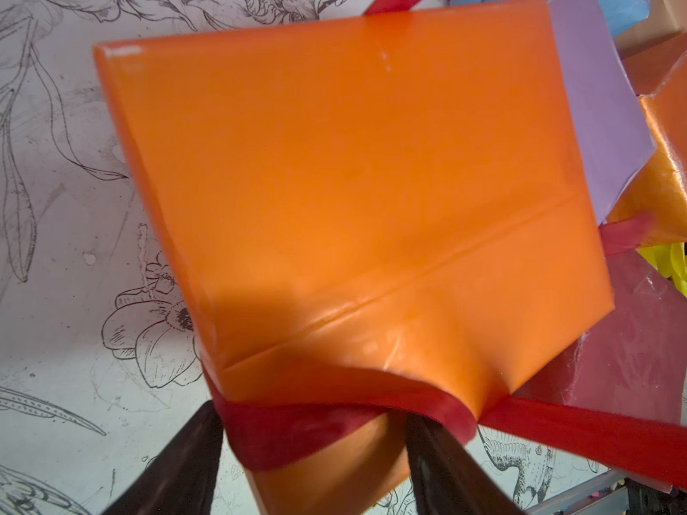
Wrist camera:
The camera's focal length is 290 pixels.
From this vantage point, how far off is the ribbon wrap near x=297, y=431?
0.079 m
